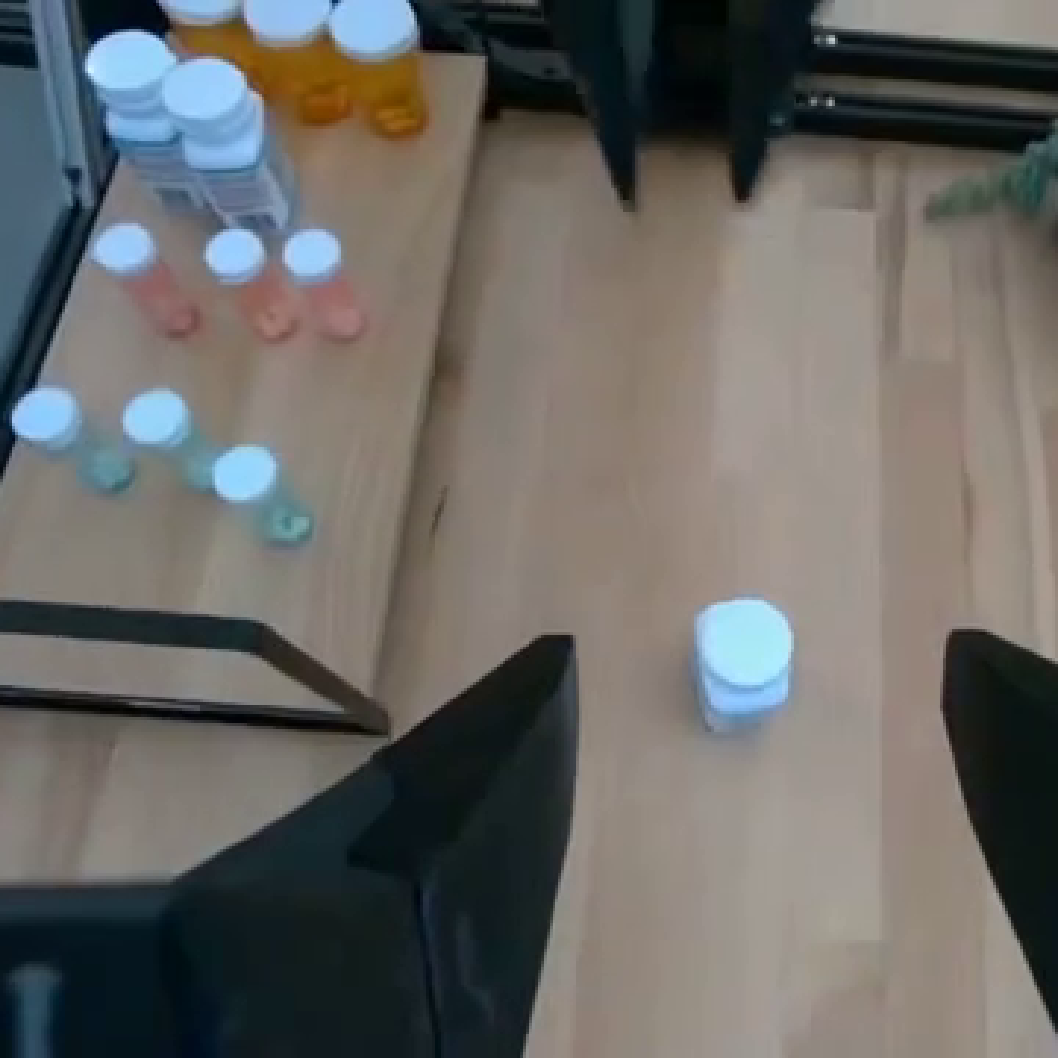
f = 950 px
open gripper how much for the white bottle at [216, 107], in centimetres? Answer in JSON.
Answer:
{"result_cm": 4.4}
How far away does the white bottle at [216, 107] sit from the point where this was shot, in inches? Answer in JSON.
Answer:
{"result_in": 17.6}
